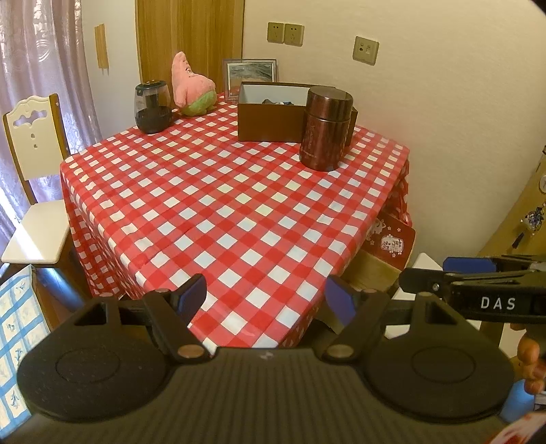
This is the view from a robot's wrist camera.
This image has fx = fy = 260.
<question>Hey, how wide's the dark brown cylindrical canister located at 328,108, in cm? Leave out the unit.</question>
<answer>10.2</answer>
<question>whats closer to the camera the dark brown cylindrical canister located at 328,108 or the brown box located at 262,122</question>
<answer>dark brown cylindrical canister</answer>
